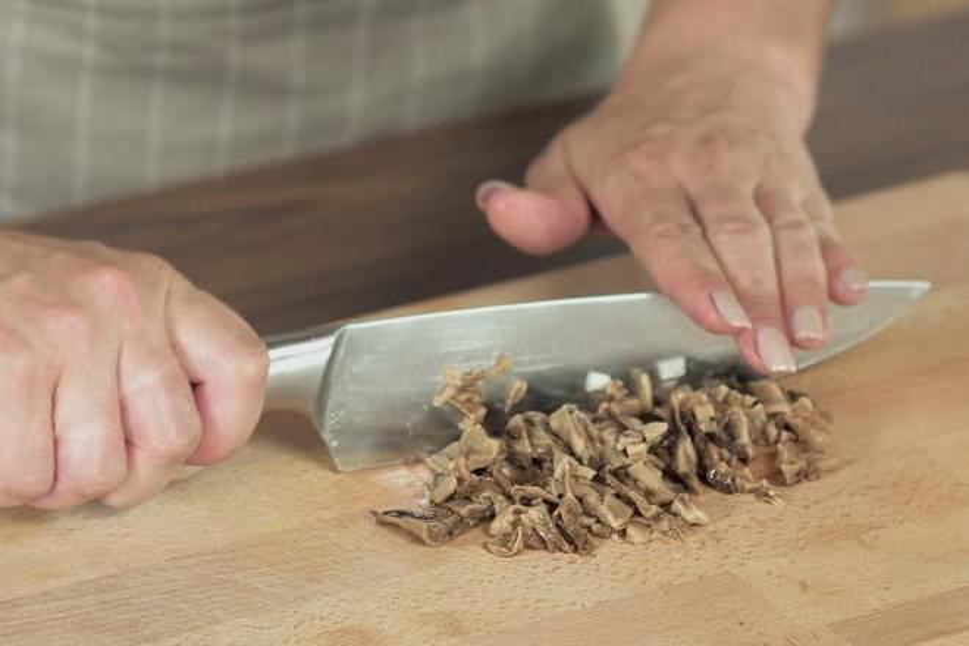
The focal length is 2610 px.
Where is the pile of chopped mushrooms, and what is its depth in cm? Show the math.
Position in the image: (611, 458)
Endpoints: (378, 516), (827, 432)
Size in pixels = √((827 - 378)² + (516 - 432)²) = 457 px
Real size ≈ 15.0 cm
Depth = focal length · real size / size in pixels = 2610 · 15.0 / 457 = 85.7 cm
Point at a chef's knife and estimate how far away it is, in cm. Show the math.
Position in the image: (538, 339)
Endpoints: (267, 398), (925, 287)
Size in pixels = √((925 - 267)² + (398 - 287)²) = 667 px
Real size ≈ 22.5 cm
Depth = focal length · real size / size in pixels = 2610 · 22.5 / 667 = 88.0 cm
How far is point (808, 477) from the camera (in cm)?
85.4
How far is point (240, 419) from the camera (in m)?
0.842
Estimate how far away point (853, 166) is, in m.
1.078
